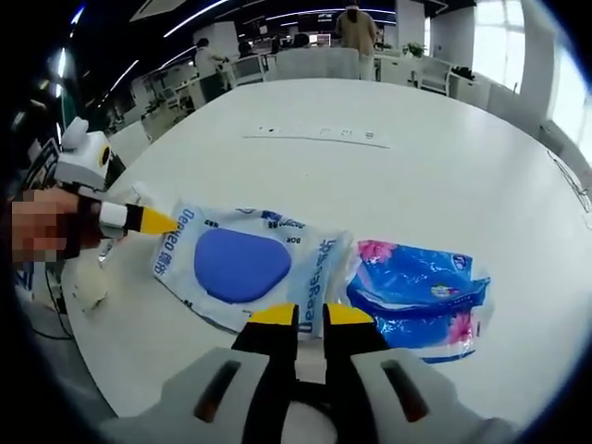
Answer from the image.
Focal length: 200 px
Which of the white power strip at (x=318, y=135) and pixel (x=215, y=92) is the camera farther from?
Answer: pixel (x=215, y=92)
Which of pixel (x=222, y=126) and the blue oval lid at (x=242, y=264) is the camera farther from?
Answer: pixel (x=222, y=126)
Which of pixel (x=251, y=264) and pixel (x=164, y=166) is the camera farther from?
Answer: pixel (x=164, y=166)
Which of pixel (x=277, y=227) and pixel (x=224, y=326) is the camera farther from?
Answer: pixel (x=277, y=227)
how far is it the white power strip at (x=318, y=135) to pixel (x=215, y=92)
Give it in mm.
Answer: 3671
